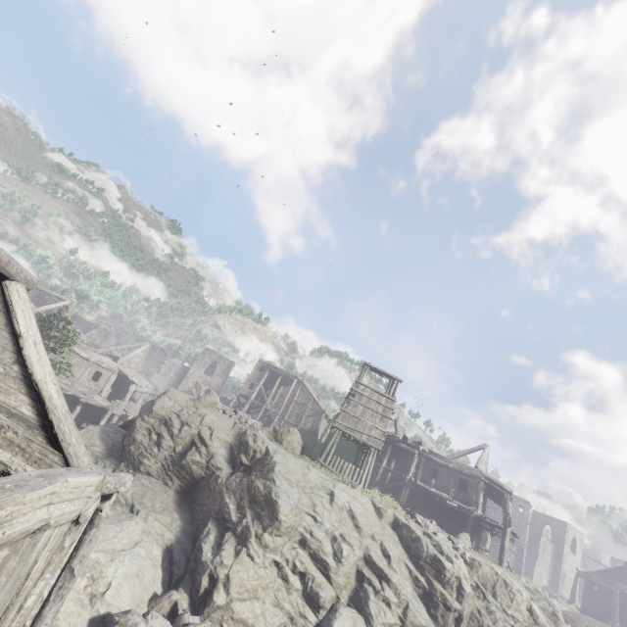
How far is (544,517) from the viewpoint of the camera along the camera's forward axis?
60.2m

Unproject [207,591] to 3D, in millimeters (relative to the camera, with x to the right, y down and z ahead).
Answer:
(-3565, 9316, 10516)

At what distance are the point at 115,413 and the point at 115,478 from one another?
2308 centimetres

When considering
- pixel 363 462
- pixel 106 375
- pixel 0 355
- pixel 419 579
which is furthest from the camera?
pixel 106 375

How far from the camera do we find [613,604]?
38.8 m

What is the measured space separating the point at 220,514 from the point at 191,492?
2.64 meters

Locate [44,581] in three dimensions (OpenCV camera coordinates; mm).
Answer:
(-5144, 5125, 5996)

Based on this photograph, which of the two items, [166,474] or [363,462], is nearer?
[166,474]

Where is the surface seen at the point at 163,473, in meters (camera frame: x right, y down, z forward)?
(-7.15, 7.61, 14.90)

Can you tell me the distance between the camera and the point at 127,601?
9.62 metres

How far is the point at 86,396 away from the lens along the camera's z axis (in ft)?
83.2

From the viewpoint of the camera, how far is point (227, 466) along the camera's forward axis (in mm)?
14930

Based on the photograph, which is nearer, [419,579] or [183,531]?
[183,531]

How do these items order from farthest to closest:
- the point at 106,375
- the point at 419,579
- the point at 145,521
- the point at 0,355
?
1. the point at 106,375
2. the point at 419,579
3. the point at 145,521
4. the point at 0,355

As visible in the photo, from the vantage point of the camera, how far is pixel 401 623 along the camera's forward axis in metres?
12.4

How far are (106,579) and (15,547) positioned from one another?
6.88 meters

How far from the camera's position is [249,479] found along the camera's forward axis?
45.1 feet

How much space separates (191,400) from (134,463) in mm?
4112

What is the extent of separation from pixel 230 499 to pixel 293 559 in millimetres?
3387

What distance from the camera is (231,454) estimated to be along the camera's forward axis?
15.7 meters

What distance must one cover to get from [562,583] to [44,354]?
81.5 metres

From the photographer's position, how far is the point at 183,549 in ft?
41.1

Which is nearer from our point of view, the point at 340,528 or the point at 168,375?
the point at 340,528
